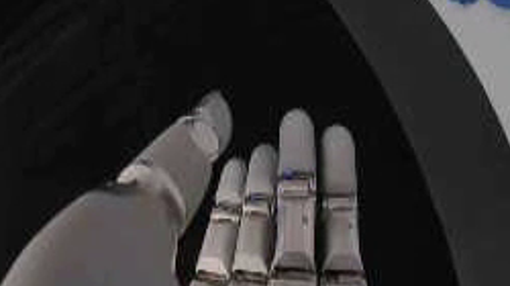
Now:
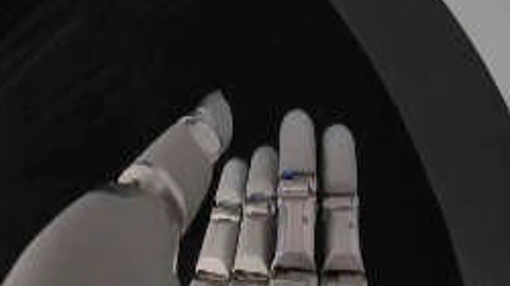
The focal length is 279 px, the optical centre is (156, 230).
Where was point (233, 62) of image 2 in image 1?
[237, 66]
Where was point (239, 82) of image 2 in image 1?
[239, 83]
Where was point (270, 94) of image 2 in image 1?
[270, 96]
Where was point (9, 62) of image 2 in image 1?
[13, 61]
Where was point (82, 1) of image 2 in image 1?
[87, 1]
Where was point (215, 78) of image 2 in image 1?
[216, 79]
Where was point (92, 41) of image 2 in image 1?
[97, 42]
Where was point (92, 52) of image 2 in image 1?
[97, 53]
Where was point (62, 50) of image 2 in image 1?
[66, 50]
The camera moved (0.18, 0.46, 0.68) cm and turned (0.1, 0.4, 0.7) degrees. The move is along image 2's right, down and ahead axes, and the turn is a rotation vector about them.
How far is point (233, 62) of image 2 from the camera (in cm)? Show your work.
Match in image 1: (237, 66)
Lens distortion: too large to triangulate
Depth ≈ 64.6 cm
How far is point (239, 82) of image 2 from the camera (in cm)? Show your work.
Match in image 1: (239, 83)
Lens distortion: too large to triangulate
Depth ≈ 63.2 cm
